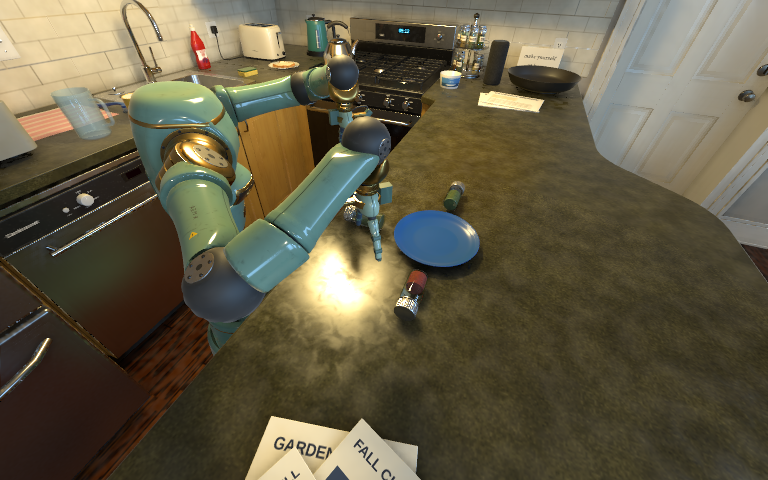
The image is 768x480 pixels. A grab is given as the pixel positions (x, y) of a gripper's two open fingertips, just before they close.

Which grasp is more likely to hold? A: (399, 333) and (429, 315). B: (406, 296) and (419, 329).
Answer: B

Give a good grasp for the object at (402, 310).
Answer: [[390, 321], [421, 304]]

